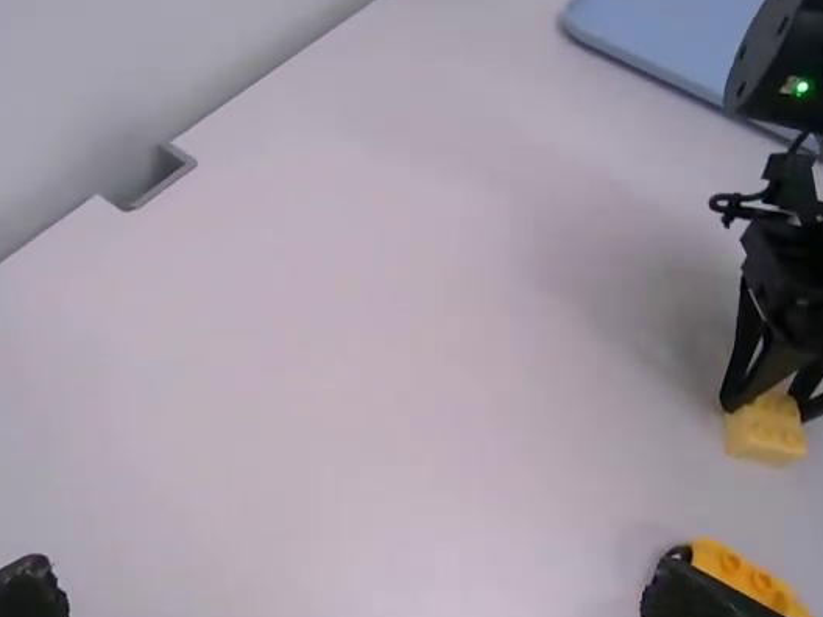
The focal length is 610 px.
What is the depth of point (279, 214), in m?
0.411
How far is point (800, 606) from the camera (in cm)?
28.0
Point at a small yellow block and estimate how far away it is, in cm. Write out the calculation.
Pixel: (766, 432)
Edges: (754, 400), (772, 465)
Size in the image = √((772 − 754)² + (465 − 400)²) = 67 px
Actual size ≈ 3.7 cm
Depth = focal length × actual size ÷ size in the image = 610 × 3.7 ÷ 67 = 33.7 cm
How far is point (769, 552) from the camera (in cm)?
32.1
